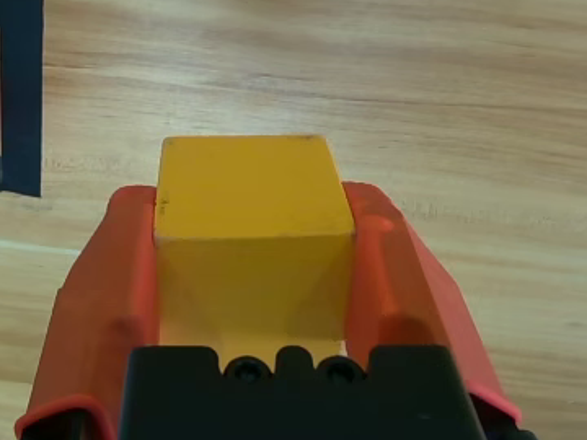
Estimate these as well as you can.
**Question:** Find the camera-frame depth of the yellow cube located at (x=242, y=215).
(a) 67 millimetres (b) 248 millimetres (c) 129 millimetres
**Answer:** c

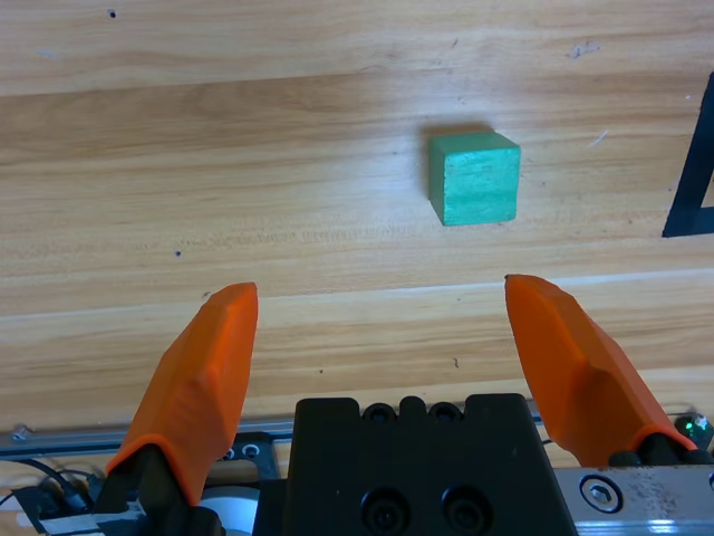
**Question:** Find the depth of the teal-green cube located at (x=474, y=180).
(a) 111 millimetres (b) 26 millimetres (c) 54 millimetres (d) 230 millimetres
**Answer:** d

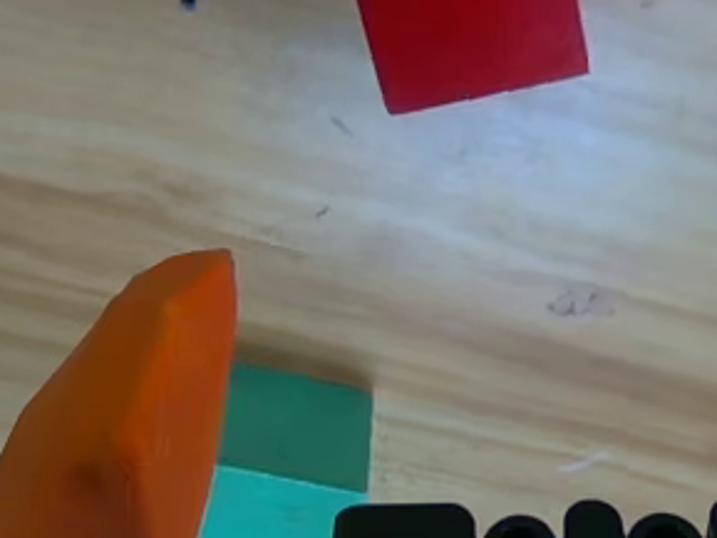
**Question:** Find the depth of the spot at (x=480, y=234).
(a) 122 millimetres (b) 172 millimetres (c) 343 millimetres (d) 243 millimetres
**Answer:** d

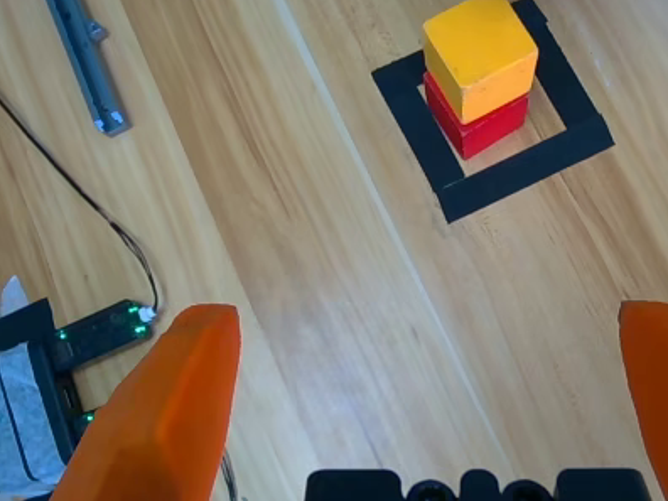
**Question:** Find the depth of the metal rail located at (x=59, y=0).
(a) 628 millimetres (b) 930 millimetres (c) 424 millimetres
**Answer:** c

